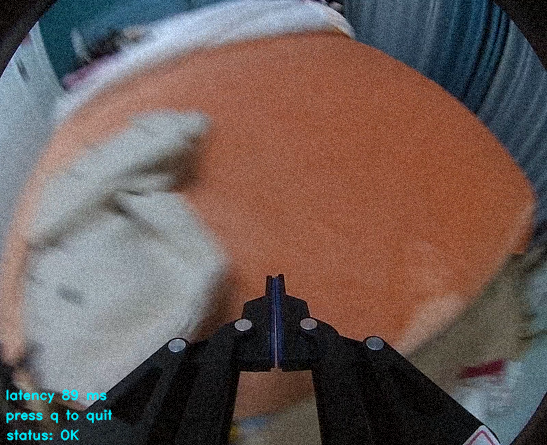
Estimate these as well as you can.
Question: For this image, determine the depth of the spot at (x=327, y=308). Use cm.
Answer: 17.7 cm

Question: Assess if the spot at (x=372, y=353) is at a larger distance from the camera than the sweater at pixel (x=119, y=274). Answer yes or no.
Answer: No

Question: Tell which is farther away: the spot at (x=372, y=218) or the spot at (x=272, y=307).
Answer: The spot at (x=372, y=218)

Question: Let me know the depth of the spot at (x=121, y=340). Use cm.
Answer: 15.2 cm

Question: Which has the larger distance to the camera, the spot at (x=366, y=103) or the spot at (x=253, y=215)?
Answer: The spot at (x=366, y=103)

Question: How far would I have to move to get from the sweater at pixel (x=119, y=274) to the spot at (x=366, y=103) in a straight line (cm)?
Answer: 51.0 cm

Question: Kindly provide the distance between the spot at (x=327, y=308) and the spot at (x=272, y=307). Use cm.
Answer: 10.4 cm

